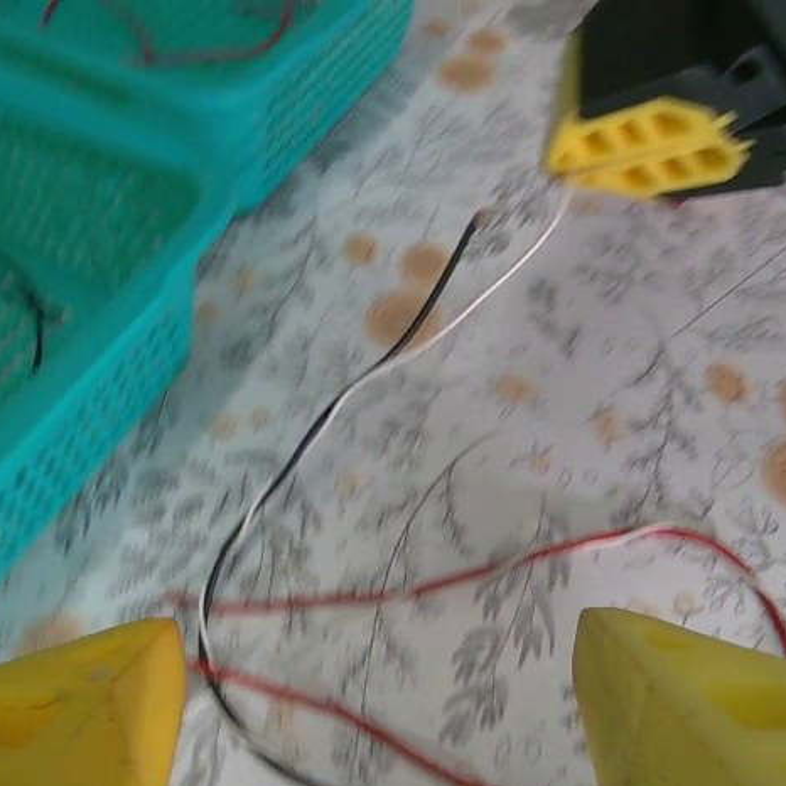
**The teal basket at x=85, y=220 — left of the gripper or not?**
Yep

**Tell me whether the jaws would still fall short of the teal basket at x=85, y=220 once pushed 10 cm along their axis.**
Yep

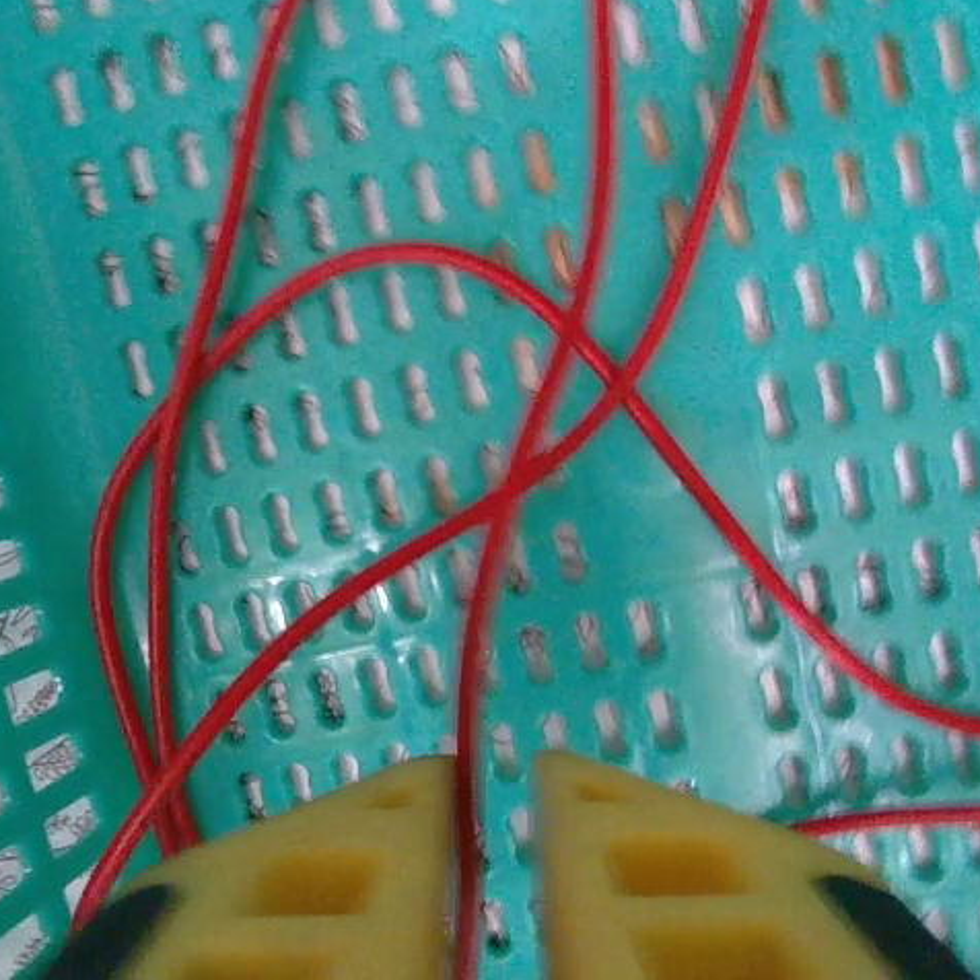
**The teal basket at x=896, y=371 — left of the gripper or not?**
Nope

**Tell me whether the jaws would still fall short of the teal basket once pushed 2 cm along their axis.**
Yep

